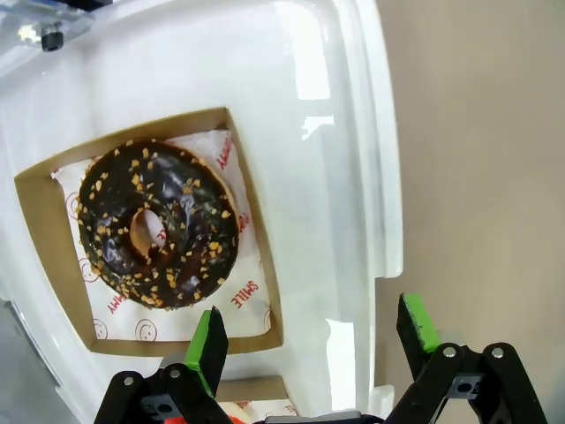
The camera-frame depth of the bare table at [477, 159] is 17.1cm.
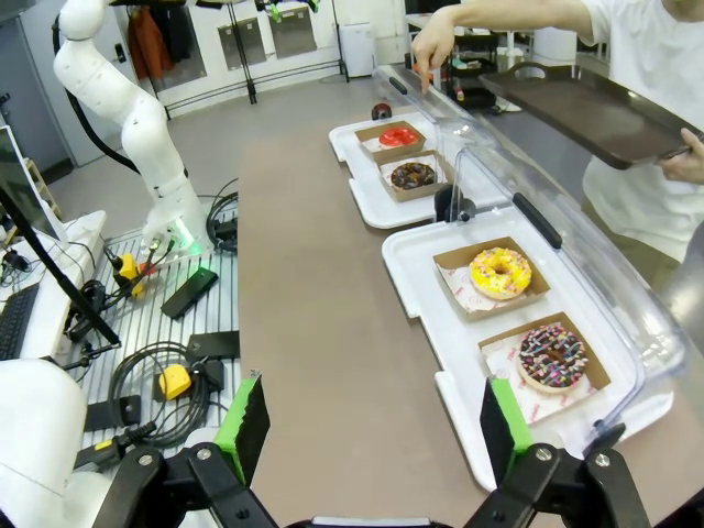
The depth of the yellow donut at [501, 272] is 59.4cm.
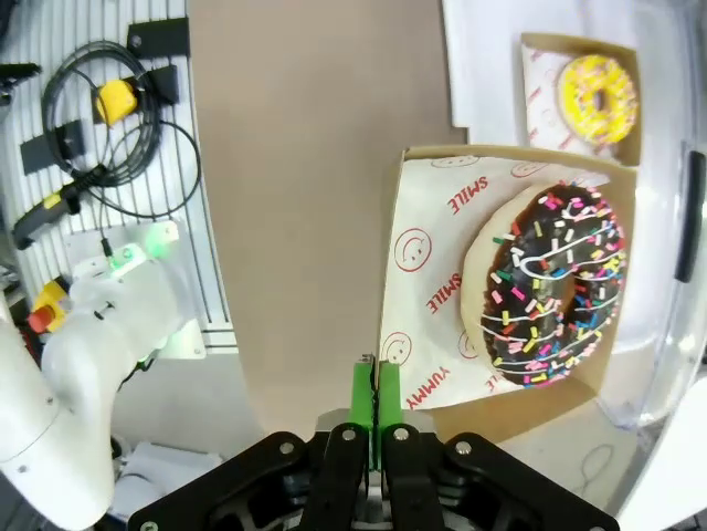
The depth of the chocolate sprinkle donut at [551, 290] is 14.2cm.
